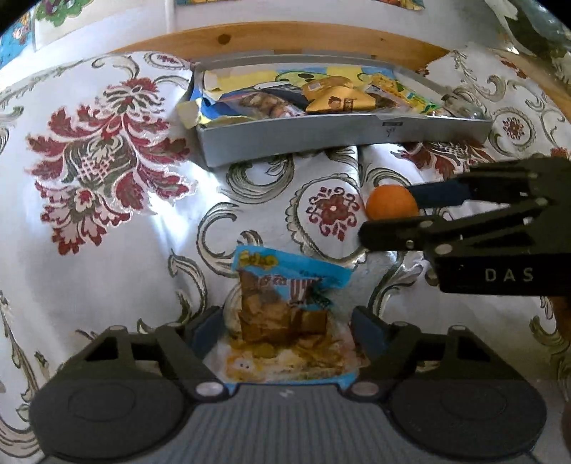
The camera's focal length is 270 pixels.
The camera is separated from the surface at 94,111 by 17.1 cm.
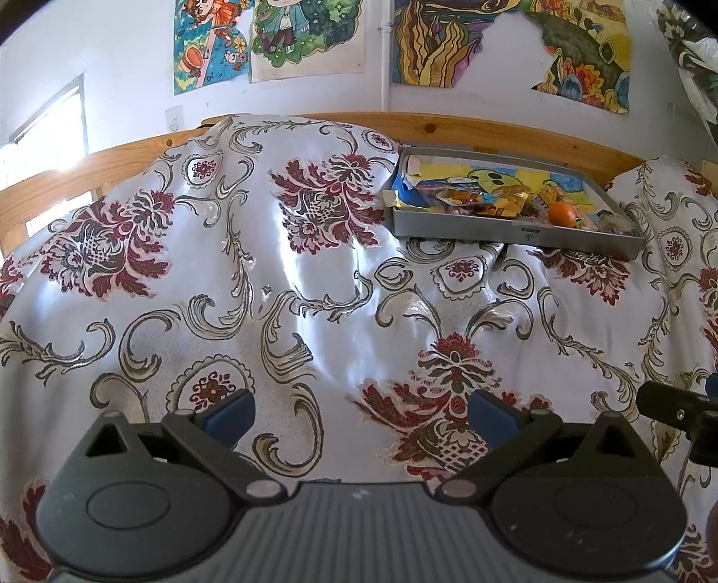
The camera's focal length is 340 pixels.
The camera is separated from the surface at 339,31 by 50.1 cm.
